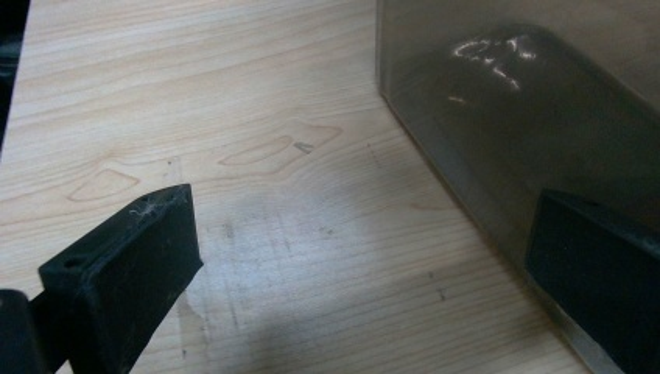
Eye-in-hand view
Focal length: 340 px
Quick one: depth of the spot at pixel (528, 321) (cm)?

around 12.6 cm

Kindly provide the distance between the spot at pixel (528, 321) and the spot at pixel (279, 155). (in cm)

around 12.5 cm

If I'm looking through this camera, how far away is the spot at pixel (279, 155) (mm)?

around 164 mm

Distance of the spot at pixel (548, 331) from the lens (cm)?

around 12.4 cm

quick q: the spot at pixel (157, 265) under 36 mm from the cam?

nope

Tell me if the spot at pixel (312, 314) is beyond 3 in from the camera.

yep

